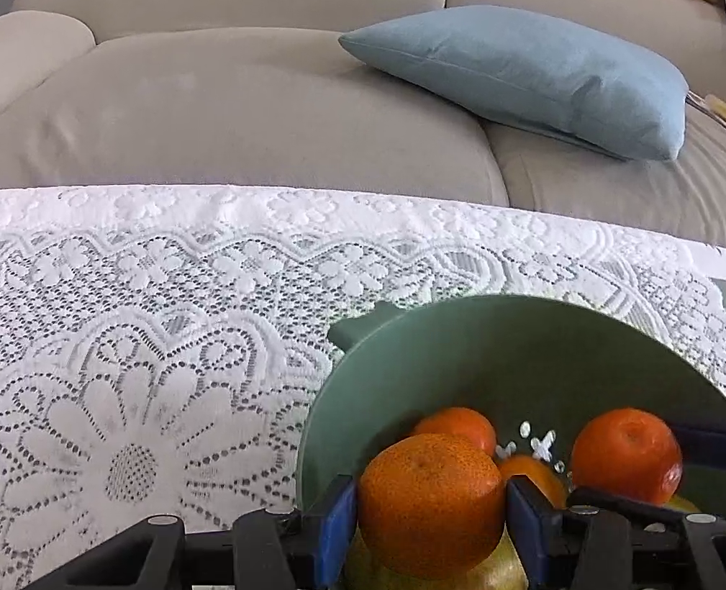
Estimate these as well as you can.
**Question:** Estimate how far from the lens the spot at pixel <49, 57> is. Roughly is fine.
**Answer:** The depth is 82 centimetres.

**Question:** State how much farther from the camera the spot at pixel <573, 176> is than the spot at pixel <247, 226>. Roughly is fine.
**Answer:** Roughly 16 centimetres farther from the camera.

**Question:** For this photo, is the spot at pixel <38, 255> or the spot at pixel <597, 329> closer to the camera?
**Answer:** The spot at pixel <597, 329> is closer to the camera.

